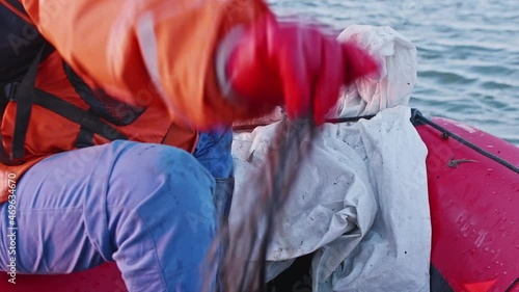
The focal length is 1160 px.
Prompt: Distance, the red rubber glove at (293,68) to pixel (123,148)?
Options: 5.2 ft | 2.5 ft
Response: 2.5 ft

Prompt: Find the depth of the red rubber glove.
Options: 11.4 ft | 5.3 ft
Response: 5.3 ft

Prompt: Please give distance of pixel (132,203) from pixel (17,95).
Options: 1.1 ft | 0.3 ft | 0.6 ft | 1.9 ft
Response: 1.1 ft

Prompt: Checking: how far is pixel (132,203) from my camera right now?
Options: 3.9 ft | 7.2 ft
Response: 7.2 ft

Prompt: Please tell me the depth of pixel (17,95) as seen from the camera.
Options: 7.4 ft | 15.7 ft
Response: 7.4 ft

